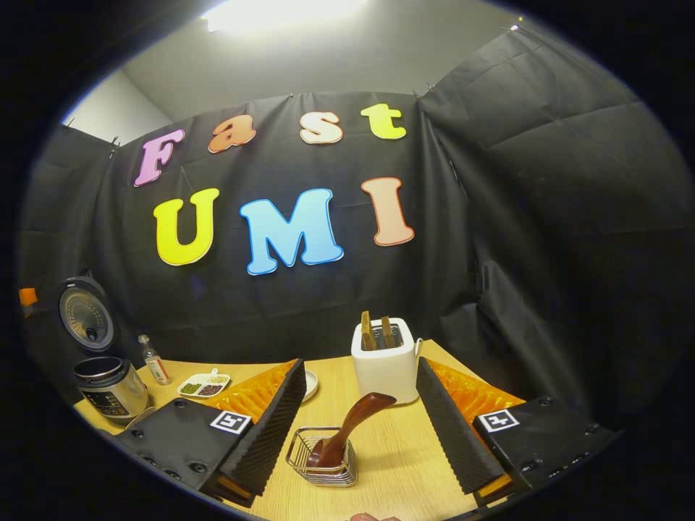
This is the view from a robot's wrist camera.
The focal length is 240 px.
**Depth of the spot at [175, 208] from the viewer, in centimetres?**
Its depth is about 74.1 cm.

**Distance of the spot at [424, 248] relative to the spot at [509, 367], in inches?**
Looks like 24.7 in.

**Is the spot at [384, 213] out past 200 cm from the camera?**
No

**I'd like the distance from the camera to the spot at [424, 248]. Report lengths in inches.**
Approximately 35.6 in.

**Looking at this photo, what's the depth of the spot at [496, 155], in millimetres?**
I'd say 620 mm.

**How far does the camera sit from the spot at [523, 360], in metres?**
Depth: 0.517 m.

